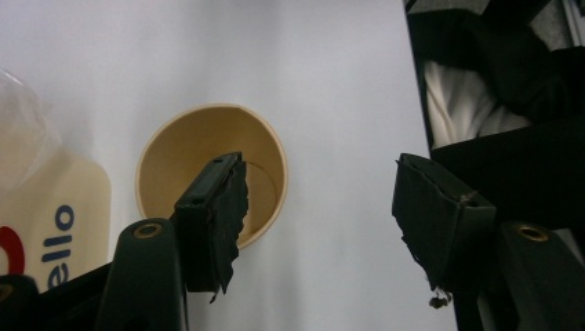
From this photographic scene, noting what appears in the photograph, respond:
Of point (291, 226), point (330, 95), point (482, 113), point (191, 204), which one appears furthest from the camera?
point (482, 113)

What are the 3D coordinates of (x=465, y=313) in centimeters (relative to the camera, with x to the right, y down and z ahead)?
(12.2, 10.4, 20.9)

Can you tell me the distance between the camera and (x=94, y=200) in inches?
7.77

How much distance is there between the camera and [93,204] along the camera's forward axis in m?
0.196

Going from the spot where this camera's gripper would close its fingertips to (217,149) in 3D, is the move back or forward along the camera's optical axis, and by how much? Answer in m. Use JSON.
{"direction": "forward", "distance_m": 0.077}

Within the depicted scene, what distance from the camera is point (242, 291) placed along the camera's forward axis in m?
0.205

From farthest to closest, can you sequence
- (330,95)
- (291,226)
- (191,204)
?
(330,95) > (291,226) > (191,204)

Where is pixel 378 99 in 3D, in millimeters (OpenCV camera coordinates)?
(68, -52, 238)

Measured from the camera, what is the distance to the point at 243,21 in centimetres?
25.3

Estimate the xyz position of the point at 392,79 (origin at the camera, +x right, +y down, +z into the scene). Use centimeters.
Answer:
(8.1, -7.0, 24.2)

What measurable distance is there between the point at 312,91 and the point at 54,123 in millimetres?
204

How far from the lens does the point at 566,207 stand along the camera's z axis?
0.183 m

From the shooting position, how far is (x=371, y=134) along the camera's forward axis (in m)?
0.231

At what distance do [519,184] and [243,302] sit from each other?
8.03 inches

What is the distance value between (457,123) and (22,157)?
0.300m

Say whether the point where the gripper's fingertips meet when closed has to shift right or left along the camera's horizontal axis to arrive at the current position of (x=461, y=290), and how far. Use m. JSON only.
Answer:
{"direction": "right", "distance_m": 0.034}

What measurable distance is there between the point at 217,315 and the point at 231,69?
7.24 inches

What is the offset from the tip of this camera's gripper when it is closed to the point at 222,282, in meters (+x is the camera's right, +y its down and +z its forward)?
(-0.029, 0.030, -0.031)

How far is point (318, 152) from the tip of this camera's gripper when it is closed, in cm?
11.7

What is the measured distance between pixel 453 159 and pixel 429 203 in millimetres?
179

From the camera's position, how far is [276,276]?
0.207 m

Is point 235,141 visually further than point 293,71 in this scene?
No

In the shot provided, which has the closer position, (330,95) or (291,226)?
(291,226)

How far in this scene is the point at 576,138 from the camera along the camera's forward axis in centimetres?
18.5

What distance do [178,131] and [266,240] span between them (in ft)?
0.329

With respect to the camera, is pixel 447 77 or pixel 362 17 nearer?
pixel 362 17

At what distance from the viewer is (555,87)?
0.718ft
